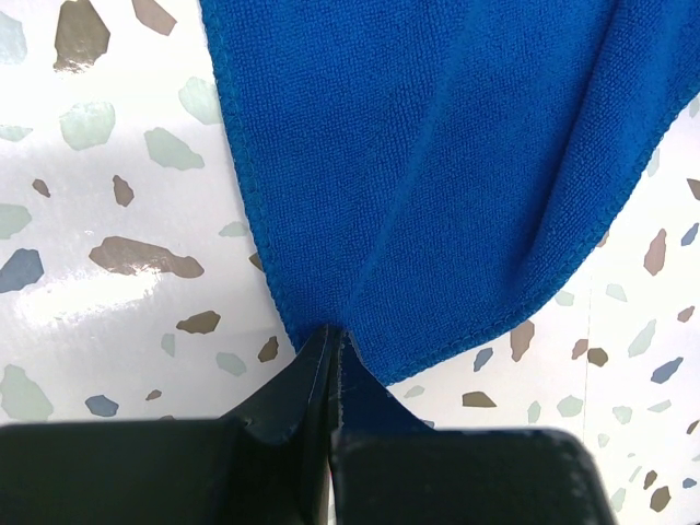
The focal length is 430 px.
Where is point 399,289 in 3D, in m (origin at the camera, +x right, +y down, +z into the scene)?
(0.015, 0.008, 0.149)

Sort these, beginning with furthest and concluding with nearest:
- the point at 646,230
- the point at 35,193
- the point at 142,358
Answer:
the point at 646,230 → the point at 142,358 → the point at 35,193

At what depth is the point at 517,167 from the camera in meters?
0.147

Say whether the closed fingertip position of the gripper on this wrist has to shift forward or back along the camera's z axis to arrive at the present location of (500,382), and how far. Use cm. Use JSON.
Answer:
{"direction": "forward", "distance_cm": 3.4}

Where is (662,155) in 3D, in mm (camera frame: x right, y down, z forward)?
(124, -45, 171)

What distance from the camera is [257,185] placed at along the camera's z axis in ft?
0.422

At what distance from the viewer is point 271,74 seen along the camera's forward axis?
0.396 feet

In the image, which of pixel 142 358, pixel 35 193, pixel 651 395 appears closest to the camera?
pixel 35 193

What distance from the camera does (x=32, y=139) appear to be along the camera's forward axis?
4.41 inches

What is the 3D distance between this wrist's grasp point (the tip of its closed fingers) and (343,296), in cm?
1.5

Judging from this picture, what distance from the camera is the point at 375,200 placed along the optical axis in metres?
0.137

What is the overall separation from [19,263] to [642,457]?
289mm

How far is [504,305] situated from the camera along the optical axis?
156 mm

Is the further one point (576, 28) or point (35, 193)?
point (576, 28)

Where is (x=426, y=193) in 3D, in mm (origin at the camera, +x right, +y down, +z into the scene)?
(23, -24, 142)

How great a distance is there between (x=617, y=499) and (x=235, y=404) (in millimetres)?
216

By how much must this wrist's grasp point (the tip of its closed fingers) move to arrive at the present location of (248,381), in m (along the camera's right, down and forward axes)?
(-0.030, 0.016, 0.001)

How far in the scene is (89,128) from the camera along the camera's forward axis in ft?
0.376

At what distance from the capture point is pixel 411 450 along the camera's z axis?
0.032 m

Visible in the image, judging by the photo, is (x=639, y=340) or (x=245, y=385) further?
(x=639, y=340)

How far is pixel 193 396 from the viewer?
146mm

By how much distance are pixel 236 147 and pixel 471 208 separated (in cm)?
8.0

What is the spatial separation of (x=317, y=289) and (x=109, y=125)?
0.250ft

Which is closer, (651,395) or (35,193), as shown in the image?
(35,193)

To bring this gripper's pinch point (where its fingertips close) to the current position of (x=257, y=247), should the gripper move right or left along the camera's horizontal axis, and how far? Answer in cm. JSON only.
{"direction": "left", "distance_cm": 2.3}

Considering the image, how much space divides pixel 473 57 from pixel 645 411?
0.197 meters

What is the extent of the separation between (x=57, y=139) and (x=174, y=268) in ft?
0.151
